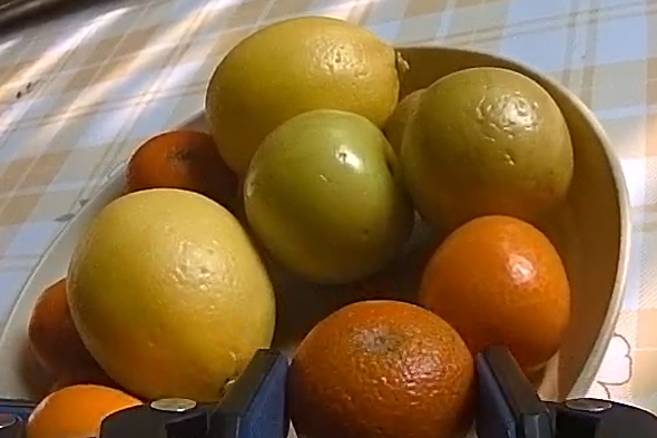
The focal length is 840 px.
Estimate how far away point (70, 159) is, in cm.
37.7
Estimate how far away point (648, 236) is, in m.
0.216
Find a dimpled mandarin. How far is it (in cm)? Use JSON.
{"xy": [382, 389], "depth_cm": 12.9}
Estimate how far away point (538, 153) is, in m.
0.204
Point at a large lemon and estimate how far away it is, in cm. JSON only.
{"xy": [170, 292], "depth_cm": 19.7}
